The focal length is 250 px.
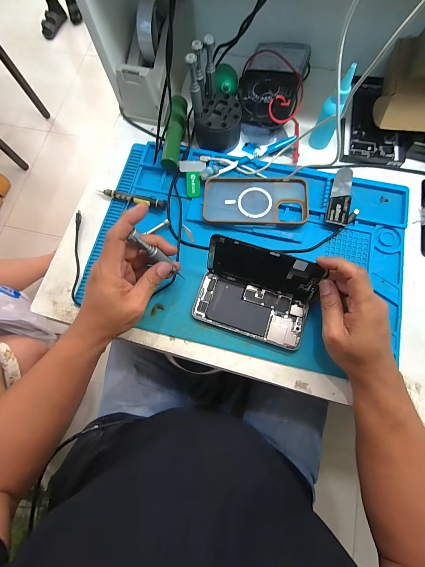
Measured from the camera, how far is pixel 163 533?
21.4 centimetres

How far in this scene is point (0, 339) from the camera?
685 mm

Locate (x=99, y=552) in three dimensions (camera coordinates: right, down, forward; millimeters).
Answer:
(-86, 205, 189)

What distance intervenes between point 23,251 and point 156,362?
133.7 centimetres

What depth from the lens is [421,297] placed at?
368 mm

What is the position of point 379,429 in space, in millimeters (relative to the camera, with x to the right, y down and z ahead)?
(192, 168, 284)

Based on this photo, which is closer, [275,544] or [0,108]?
[275,544]

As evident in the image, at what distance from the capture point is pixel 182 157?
43.1cm

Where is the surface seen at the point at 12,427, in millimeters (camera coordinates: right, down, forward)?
(-226, 162, 280)

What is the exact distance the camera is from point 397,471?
0.276m

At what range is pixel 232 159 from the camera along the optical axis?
0.429 metres

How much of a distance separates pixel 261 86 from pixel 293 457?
2.192 ft

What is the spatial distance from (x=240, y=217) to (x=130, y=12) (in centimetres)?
37.7

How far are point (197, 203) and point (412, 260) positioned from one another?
34.8 cm

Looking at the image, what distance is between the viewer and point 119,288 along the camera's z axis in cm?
28.7

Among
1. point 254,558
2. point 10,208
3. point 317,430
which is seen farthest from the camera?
point 10,208

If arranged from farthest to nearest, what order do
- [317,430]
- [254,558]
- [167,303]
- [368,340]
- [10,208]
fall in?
[10,208]
[317,430]
[167,303]
[368,340]
[254,558]

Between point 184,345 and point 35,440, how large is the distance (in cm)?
20.5

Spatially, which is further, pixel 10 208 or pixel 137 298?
pixel 10 208

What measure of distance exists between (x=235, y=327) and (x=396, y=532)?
0.949 ft

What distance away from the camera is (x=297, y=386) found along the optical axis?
34.4 centimetres

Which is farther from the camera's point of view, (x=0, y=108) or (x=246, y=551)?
(x=0, y=108)

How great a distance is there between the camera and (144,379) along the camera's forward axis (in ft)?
1.710
